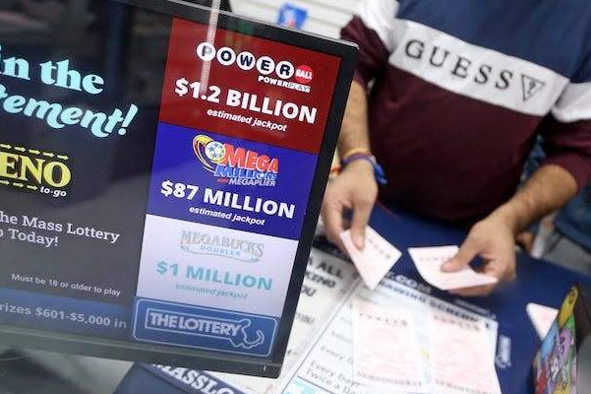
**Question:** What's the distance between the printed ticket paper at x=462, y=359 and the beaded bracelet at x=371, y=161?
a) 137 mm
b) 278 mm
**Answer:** b) 278 mm

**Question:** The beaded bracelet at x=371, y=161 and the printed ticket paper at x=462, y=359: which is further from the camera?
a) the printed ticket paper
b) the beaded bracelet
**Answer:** b) the beaded bracelet

